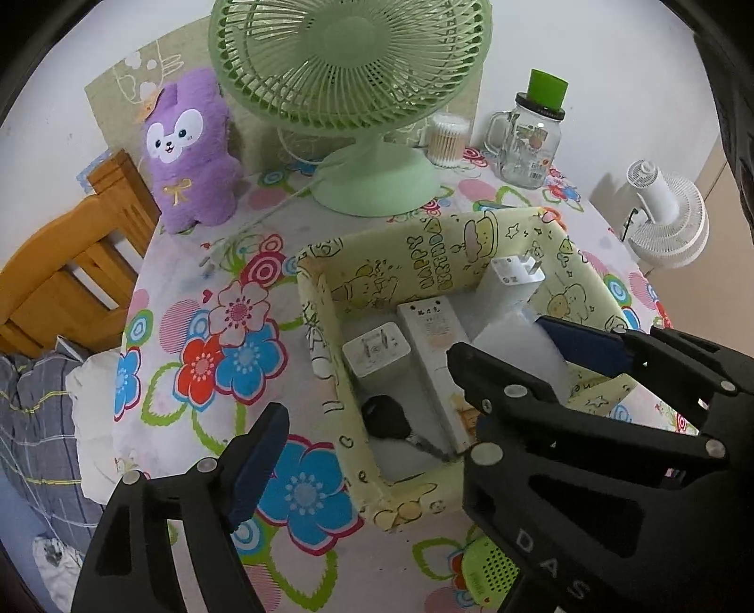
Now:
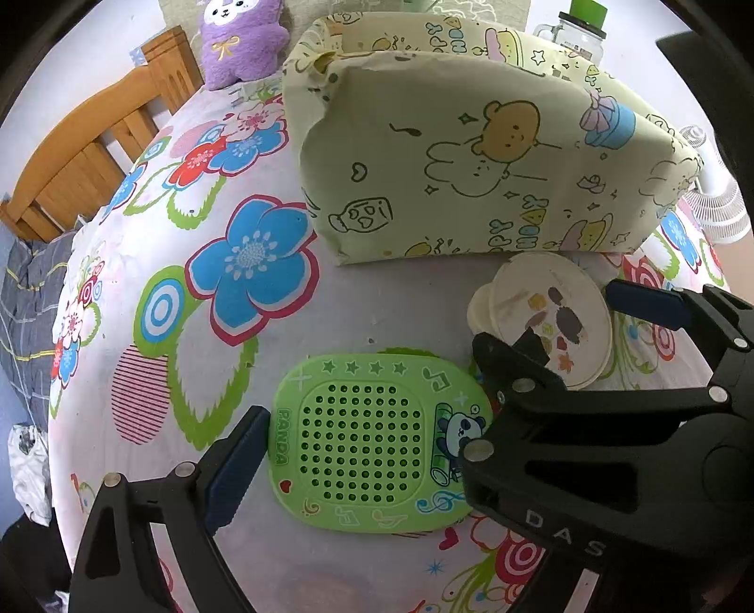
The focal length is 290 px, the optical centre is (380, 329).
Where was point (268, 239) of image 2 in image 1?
[314, 480]
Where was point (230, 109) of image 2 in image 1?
[204, 281]
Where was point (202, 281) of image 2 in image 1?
[272, 514]
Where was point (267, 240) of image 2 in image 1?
[313, 481]
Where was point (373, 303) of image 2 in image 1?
hidden
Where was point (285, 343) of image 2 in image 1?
[354, 551]
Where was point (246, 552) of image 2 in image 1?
out of view
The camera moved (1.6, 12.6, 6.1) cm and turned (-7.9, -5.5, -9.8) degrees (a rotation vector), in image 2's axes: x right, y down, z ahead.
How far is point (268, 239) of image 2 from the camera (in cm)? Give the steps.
Same point in image 1: (314, 480)
Lens distortion: too large to triangulate
Depth ≈ 14.8 cm
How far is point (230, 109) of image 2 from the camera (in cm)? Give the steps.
Same point in image 1: (204, 281)
Lens distortion: too large to triangulate
Depth ≈ 22.2 cm
